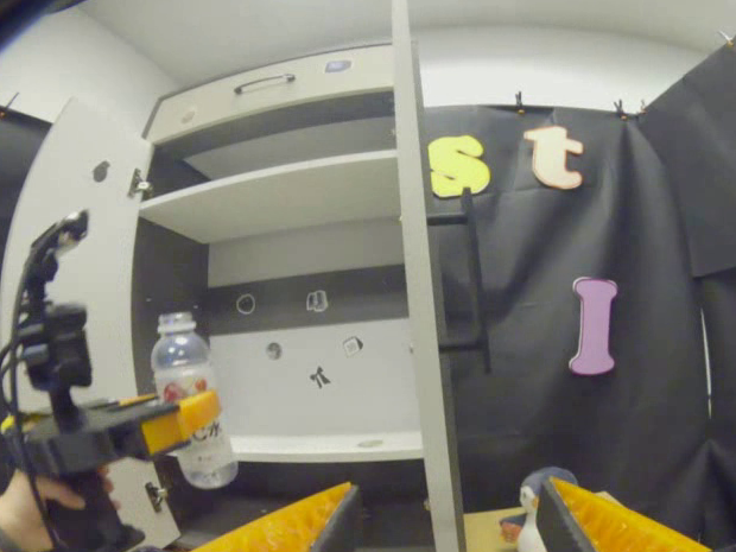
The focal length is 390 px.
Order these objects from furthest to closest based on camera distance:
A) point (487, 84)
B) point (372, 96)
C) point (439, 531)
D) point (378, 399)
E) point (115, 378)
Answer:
point (487, 84) → point (378, 399) → point (372, 96) → point (115, 378) → point (439, 531)

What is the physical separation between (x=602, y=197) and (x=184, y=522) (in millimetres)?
1368

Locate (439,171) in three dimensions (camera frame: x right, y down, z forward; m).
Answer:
(0.197, -0.354, 1.069)

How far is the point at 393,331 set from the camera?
741 mm

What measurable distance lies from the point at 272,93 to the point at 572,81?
1.11 meters

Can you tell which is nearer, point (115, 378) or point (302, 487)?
point (115, 378)

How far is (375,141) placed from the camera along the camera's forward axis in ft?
2.38

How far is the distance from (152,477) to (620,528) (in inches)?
26.99

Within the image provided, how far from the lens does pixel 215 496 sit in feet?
2.18

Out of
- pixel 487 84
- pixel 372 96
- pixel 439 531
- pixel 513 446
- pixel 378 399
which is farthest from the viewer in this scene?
pixel 487 84

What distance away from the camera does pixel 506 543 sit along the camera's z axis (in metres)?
0.59

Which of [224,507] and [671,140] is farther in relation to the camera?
[671,140]

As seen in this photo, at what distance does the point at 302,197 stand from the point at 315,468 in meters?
0.65

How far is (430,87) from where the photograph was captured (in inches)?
47.09

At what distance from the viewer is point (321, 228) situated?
2.662 ft

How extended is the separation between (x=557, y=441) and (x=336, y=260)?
771 millimetres

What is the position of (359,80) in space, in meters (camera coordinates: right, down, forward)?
(-0.032, -0.371, 0.555)

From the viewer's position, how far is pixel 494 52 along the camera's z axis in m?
1.20

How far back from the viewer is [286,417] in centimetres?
75.1

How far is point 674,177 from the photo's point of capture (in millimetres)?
819

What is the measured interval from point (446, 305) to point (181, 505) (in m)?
0.82

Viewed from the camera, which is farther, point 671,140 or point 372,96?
point 671,140

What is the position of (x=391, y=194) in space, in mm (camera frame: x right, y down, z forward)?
(36, -162, 647)
